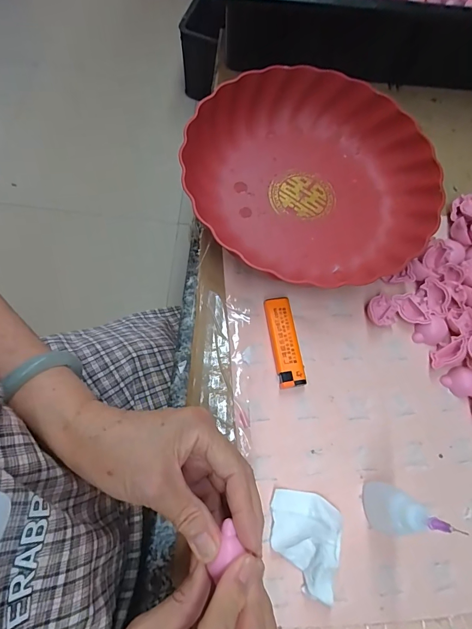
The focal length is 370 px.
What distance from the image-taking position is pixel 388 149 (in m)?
0.406

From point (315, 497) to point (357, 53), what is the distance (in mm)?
481

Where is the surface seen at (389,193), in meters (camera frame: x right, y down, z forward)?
(0.167, -0.132, 0.400)

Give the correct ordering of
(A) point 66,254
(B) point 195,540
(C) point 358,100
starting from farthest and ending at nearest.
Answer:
1. (A) point 66,254
2. (C) point 358,100
3. (B) point 195,540

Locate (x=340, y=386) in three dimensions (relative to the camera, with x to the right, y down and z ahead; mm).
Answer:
(93, 64, 327)

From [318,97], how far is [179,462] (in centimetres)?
40.5

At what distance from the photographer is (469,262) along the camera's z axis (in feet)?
1.215

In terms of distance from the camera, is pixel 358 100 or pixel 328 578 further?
pixel 358 100

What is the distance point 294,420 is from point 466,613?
0.618ft

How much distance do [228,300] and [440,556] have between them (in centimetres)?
27.2

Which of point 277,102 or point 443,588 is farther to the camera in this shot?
point 277,102

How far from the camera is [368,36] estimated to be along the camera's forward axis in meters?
0.409

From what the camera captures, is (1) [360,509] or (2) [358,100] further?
(2) [358,100]

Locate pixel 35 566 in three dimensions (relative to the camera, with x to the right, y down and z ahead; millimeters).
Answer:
(-107, 135, 195)

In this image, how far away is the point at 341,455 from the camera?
30.6cm

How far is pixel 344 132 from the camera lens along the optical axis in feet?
1.382

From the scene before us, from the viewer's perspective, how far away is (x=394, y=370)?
0.336 metres

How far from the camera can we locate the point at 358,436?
1.027ft

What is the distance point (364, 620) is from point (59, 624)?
0.691 feet

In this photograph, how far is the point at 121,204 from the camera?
1.256m

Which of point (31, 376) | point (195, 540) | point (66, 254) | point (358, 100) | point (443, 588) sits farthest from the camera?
point (66, 254)

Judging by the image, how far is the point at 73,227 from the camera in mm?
1282

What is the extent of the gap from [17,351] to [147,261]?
114.3 centimetres
